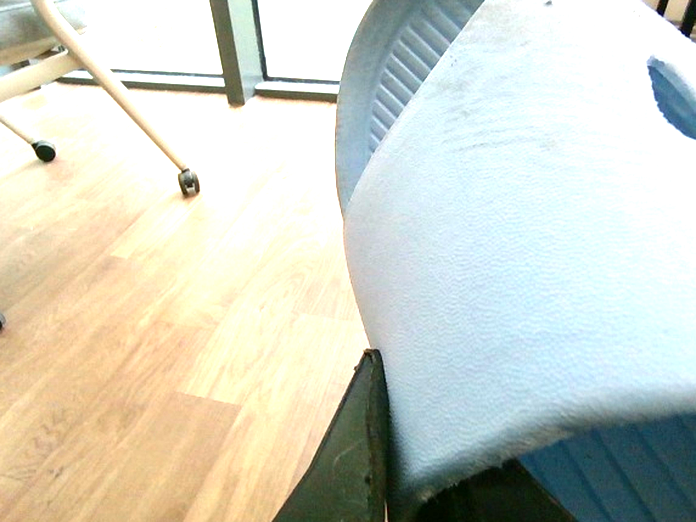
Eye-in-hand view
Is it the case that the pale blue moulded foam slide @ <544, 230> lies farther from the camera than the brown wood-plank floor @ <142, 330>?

no

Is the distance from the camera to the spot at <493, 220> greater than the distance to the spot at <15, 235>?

no

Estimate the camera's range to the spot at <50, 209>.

115.5 centimetres

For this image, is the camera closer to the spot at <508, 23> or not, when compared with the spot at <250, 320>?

yes

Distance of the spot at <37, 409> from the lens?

68.1 centimetres

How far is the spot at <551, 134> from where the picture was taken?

7.3 centimetres

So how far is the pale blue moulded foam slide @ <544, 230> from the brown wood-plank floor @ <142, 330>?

81.9 centimetres

